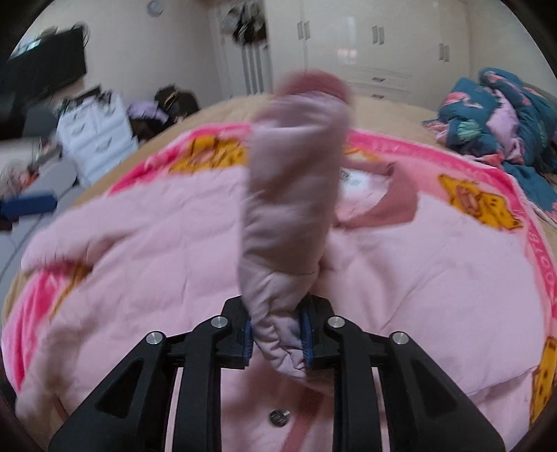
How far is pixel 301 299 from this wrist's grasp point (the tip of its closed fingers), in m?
0.050

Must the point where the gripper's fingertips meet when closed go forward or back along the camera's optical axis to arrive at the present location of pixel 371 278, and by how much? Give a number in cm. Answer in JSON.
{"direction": "forward", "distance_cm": 5.3}

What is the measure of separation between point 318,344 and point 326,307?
0.073 feet

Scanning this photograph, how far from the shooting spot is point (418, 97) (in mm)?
1659

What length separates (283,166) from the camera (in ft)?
0.204

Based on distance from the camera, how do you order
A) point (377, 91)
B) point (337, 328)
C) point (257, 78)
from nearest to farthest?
point (337, 328) < point (377, 91) < point (257, 78)

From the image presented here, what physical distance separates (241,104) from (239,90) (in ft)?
7.250

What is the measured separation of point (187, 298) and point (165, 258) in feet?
0.202

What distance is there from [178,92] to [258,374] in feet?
7.582

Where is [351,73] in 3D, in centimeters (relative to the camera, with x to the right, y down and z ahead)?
(79.8, -167.2, 174.8)

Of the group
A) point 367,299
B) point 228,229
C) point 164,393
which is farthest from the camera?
point 228,229

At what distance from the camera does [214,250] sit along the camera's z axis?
0.223 metres

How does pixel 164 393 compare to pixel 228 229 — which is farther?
pixel 228 229

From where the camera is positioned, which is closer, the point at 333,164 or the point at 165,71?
the point at 333,164

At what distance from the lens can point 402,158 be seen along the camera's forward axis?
1.317 ft

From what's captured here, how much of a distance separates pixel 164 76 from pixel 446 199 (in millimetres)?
2580

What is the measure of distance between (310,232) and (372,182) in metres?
0.276

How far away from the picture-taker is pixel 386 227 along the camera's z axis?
21.9 cm

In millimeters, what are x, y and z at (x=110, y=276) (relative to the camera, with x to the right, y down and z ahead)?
(-193, 56, 188)

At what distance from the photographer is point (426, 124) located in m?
0.707

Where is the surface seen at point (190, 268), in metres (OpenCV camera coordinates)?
(-0.090, 0.041, 0.205)

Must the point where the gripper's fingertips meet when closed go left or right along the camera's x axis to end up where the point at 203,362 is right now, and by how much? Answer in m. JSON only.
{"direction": "left", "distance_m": 0.023}

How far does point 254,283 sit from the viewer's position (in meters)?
0.076

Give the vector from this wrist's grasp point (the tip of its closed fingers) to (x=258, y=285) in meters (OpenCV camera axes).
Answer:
(-0.008, -0.016, -0.054)

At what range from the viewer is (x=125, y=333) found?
0.143 metres

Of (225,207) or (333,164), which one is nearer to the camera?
(333,164)

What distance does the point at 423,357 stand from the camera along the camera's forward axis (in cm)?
4.7
